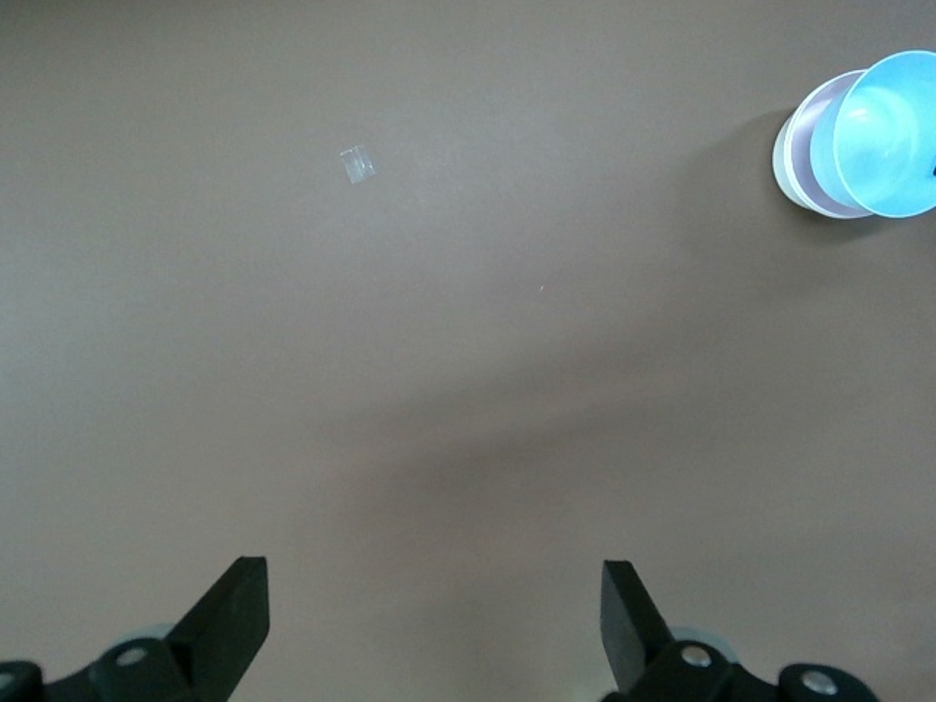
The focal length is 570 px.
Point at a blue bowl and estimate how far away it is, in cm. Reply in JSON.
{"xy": [872, 146], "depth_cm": 50.8}
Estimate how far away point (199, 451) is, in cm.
58.0
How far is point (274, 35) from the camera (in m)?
0.506
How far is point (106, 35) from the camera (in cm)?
50.8
